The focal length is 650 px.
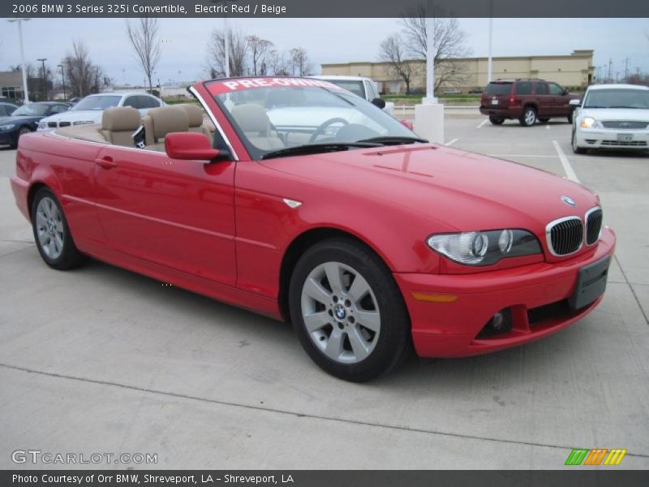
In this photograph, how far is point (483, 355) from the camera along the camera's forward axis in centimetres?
376

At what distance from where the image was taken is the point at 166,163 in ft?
13.8

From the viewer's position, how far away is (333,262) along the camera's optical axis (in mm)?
3354

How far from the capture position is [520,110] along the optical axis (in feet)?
76.6

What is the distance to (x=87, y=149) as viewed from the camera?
4969mm

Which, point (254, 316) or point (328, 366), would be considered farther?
point (254, 316)

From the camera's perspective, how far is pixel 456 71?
73.4 meters

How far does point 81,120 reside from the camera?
1547 centimetres

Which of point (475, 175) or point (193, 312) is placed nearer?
point (475, 175)

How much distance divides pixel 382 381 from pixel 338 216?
0.91m

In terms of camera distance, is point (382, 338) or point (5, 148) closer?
point (382, 338)

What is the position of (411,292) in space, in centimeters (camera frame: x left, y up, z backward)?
(-41, -23, -307)

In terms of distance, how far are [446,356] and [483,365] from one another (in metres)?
0.54

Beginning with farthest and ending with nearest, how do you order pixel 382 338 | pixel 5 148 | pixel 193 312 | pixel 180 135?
pixel 5 148 → pixel 193 312 → pixel 180 135 → pixel 382 338

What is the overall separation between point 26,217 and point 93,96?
38.9ft

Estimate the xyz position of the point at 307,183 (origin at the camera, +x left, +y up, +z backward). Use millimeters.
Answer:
(89, 324, -3498)

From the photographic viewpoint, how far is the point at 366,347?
3.31 meters

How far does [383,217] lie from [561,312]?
1127 millimetres

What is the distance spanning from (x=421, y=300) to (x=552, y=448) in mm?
847

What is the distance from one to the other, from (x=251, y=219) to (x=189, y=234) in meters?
0.57

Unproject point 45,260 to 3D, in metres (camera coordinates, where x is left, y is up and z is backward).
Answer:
(2.42, -0.14, -5.66)

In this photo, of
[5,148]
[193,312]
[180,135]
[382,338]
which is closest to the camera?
[382,338]

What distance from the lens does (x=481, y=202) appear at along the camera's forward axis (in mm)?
3246
